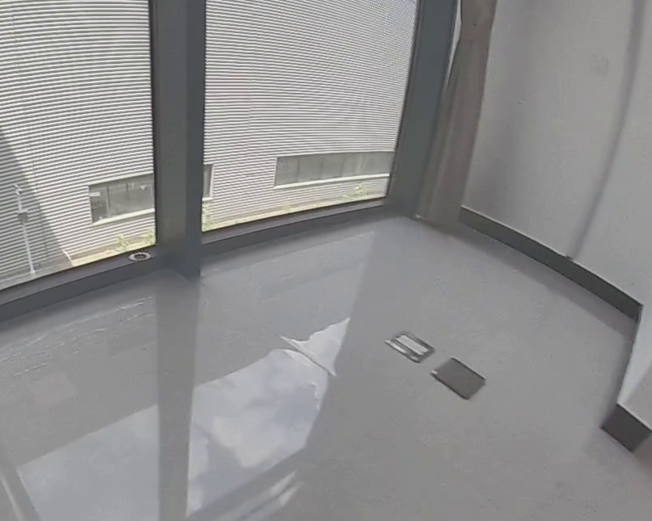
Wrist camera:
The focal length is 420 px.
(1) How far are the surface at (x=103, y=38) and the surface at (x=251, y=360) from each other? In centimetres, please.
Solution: 98.8
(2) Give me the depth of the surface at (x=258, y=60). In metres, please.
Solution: 1.498
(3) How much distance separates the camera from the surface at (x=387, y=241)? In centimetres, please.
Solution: 209.1
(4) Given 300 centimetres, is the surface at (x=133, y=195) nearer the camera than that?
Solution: Yes.
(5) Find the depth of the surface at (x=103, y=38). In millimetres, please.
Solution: 1068
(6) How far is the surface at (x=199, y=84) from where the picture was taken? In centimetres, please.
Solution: 118.4
